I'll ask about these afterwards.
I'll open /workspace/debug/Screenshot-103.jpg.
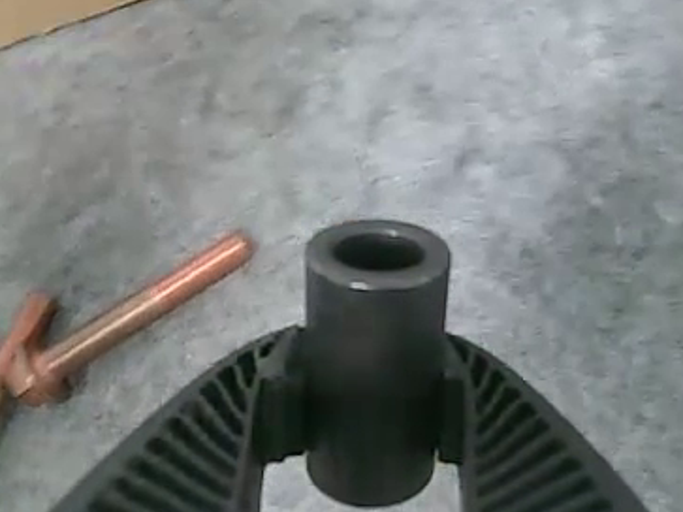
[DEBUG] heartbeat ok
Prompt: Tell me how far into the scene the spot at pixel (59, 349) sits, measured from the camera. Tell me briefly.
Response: Estimated at 0.245 meters.

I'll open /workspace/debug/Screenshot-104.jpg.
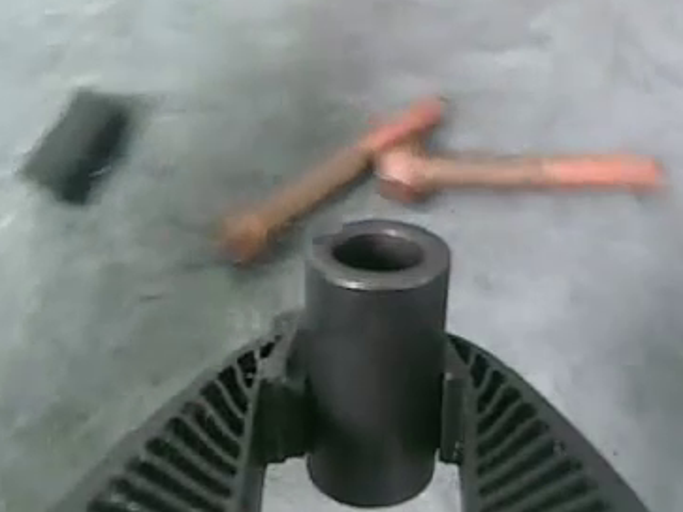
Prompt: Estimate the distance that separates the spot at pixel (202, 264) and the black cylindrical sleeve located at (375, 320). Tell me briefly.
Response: Looks like 0.147 meters.

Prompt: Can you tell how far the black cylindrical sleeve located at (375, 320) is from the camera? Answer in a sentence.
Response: I'd say 0.112 meters.

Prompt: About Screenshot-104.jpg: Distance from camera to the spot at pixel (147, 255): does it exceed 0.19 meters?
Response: Yes

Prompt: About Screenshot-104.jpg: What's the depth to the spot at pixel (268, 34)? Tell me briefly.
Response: Around 0.272 meters.

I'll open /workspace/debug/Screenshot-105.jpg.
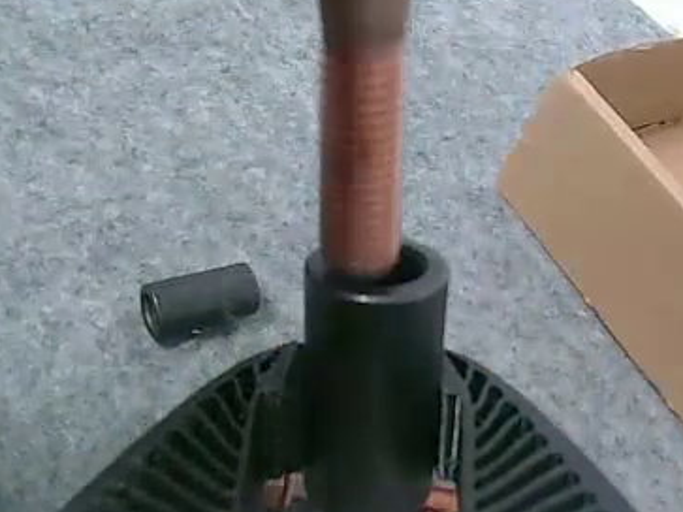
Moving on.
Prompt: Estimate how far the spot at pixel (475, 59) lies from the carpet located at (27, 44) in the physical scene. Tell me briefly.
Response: About 0.204 meters, straight-line.

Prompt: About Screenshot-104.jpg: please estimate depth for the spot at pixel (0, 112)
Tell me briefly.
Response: Approximately 0.287 meters.

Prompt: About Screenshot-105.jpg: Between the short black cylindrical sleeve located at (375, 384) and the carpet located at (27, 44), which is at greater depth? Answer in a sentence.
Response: It's the carpet.

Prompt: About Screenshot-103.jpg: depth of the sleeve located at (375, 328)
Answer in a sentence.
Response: The depth is 0.112 meters.

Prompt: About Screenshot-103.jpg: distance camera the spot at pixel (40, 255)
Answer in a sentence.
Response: I'd estimate 0.269 meters.

